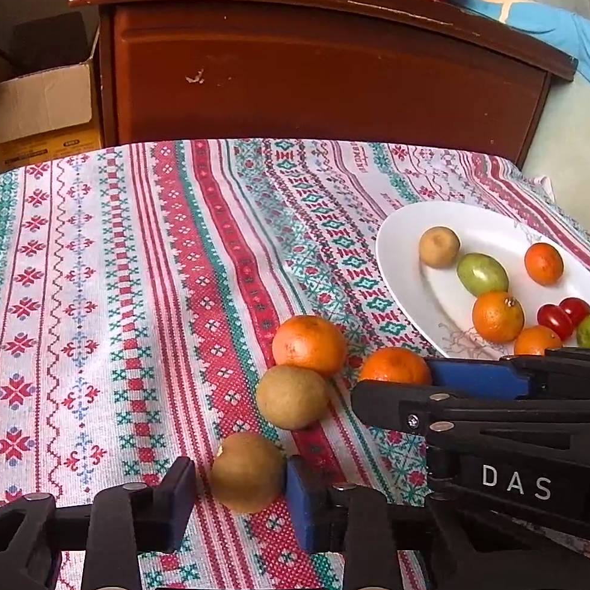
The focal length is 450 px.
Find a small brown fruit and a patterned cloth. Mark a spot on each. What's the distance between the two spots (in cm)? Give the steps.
Small brown fruit: pixel (248, 466), depth ≈ 15.2 cm
Patterned cloth: pixel (91, 311), depth ≈ 22.4 cm
Difference in the image plane ≈ 10.2 cm
Depth difference = 22.4 - 15.2 = 7.2 cm
Straight-line distance = sqrt(difference in the image plane^2 + depth difference^2) = sqrt(10.2^2 + 7.2^2) = 12.5 cm
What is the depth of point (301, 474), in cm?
12.3
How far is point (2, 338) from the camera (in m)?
0.206
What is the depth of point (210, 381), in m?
0.203
